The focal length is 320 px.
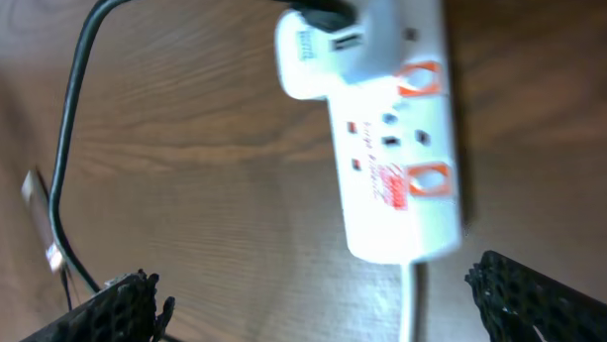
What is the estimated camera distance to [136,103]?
34.9 centimetres

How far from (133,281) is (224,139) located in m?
0.209

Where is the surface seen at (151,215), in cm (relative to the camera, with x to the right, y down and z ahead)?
(-17.1, 5.0, 36.0)

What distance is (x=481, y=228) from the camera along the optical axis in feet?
0.614

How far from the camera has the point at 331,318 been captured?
250 millimetres

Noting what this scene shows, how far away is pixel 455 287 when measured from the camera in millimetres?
199

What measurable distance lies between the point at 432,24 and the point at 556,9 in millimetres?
58

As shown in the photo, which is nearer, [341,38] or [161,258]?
[341,38]

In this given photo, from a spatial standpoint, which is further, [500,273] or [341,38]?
[341,38]

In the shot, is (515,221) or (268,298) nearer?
(515,221)

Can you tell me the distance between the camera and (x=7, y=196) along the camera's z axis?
24.11 inches

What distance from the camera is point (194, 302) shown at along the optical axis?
0.341 m

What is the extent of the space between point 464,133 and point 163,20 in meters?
0.286

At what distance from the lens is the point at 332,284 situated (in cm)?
24.5

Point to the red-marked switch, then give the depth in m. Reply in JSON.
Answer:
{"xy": [418, 79], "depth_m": 0.171}

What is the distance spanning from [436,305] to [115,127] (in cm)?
37.8

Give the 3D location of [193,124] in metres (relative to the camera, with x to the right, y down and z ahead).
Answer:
(-0.104, -0.044, 0.304)

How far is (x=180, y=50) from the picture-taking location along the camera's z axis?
0.299m
